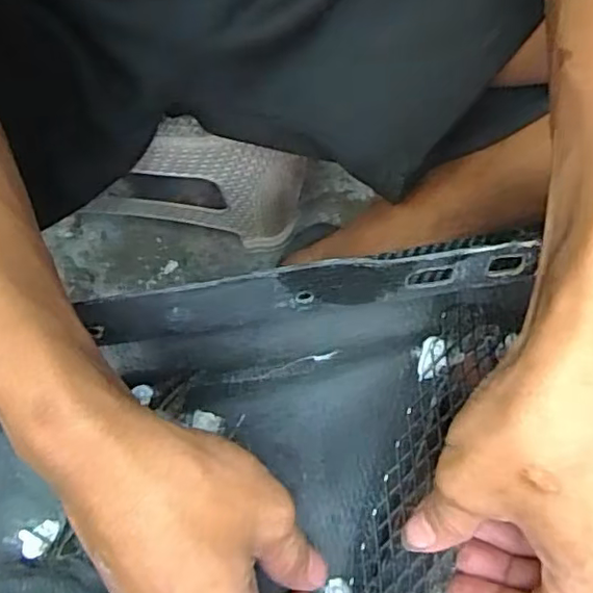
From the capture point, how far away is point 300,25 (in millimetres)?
363

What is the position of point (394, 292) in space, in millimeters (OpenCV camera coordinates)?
(43, -2, 279)

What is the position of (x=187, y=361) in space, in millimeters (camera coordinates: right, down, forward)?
(-58, 35, 330)

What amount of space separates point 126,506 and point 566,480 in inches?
5.84

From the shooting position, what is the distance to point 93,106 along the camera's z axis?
15.34 inches

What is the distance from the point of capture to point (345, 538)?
0.307 m

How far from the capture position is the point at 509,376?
0.734ft

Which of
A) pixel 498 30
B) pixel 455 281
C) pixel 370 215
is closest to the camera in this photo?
pixel 455 281

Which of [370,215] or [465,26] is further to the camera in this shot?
[370,215]

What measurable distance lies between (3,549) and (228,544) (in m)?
0.156

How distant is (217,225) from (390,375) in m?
0.325

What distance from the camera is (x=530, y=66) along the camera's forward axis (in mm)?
370

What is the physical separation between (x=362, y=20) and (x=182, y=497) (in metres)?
0.281

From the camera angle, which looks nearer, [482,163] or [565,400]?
[565,400]

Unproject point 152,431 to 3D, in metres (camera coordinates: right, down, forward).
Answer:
(-0.052, 0.048, 0.219)

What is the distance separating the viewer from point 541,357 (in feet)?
0.702

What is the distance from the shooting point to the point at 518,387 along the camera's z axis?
217 mm

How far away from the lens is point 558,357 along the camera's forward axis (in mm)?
210

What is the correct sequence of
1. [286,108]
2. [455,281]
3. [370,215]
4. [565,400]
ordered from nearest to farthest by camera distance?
1. [565,400]
2. [455,281]
3. [286,108]
4. [370,215]

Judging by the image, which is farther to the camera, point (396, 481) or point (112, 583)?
point (396, 481)

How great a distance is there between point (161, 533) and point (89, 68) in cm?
27.6

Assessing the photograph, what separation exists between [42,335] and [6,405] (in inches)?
1.04

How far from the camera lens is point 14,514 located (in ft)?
1.002
